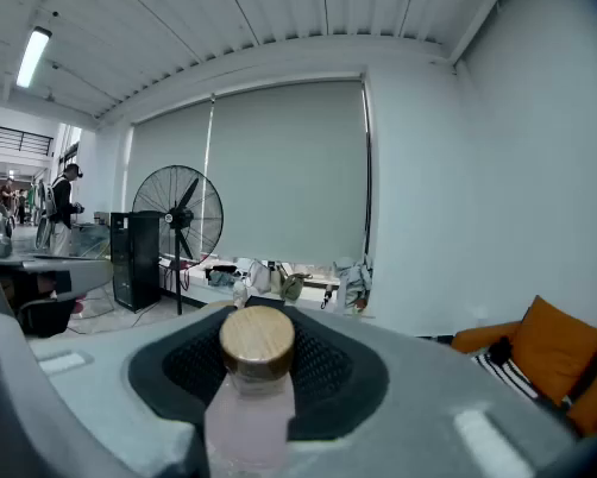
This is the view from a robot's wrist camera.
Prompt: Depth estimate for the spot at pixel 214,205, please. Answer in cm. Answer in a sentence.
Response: In camera coordinates, the spot at pixel 214,205 has a depth of 113.0 centimetres.

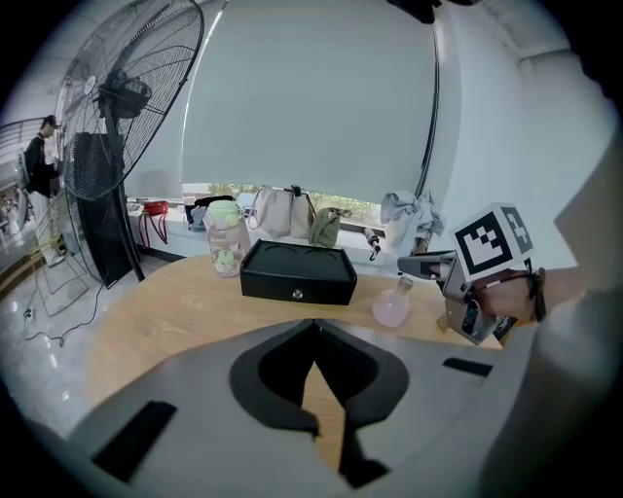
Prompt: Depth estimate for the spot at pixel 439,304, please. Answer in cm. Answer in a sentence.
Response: In camera coordinates, the spot at pixel 439,304 has a depth of 34.8 centimetres.

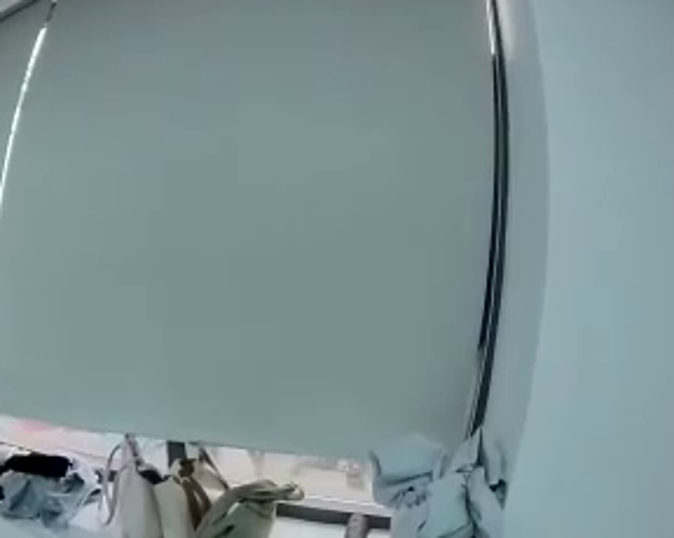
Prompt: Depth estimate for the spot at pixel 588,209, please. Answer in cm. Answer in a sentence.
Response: In camera coordinates, the spot at pixel 588,209 has a depth of 74.8 centimetres.

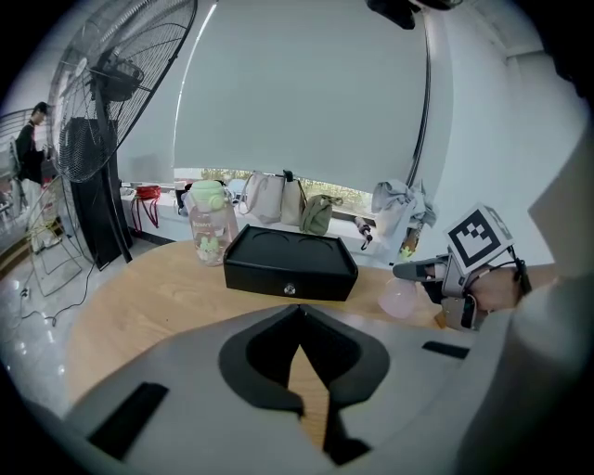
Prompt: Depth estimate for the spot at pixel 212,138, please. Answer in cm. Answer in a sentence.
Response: In camera coordinates, the spot at pixel 212,138 has a depth of 71.5 centimetres.

